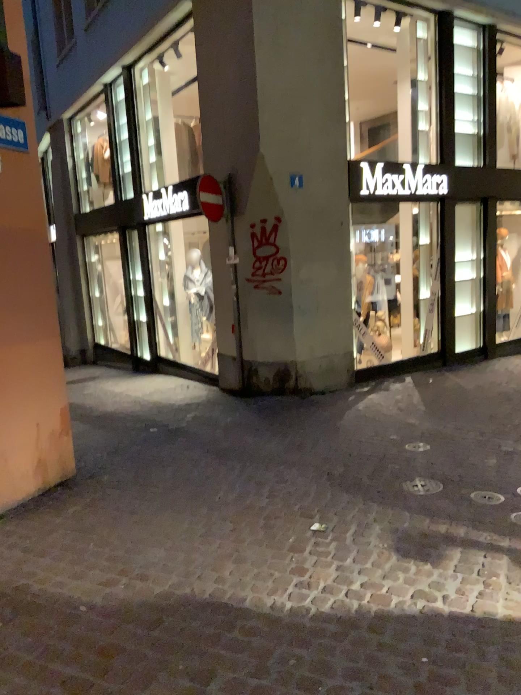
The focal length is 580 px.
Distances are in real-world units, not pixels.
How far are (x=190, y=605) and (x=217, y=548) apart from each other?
54cm

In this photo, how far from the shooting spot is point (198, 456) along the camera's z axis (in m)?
4.66

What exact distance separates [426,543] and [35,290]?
2.94 meters

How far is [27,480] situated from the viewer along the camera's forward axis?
3855mm

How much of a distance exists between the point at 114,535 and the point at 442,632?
1.82 meters

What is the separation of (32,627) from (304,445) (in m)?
2.86

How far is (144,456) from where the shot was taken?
4.67 m

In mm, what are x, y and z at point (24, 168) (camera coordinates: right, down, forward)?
(-1558, -1137, 3832)

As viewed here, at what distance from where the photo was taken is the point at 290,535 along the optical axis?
3232mm

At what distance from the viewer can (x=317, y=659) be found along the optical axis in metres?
2.17

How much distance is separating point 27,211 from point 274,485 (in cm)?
251

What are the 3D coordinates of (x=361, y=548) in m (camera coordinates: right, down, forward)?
(0.53, 1.10, 3.04)

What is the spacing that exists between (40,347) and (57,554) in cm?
151

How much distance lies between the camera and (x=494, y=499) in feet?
11.9

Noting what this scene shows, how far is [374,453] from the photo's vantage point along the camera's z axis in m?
4.64

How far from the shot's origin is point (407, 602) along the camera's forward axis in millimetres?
2516

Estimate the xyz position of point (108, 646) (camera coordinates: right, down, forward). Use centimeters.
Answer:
(-59, 121, 228)

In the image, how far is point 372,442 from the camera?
4930 millimetres
